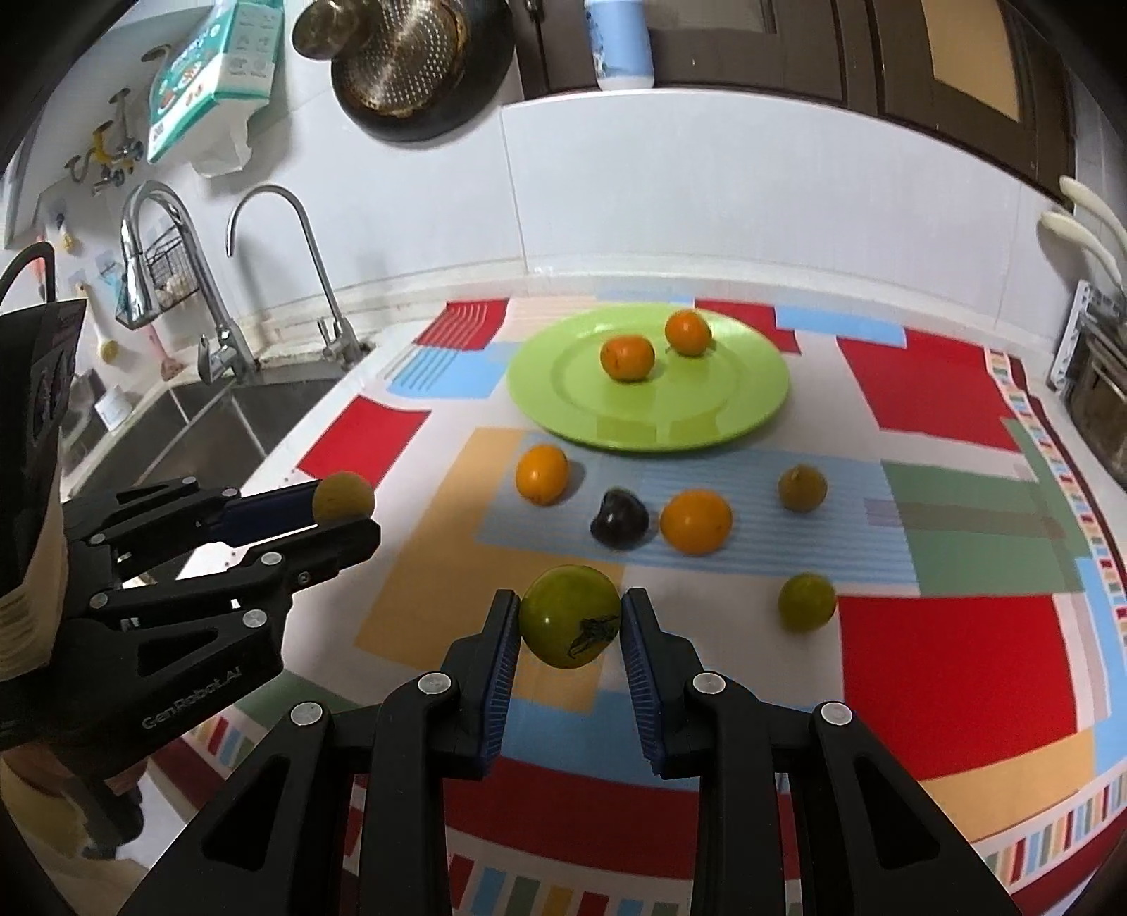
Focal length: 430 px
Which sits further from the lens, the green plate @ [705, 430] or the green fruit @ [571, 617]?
the green plate
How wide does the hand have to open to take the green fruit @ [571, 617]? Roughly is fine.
3 cm
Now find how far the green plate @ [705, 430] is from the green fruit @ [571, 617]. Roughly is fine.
19 cm
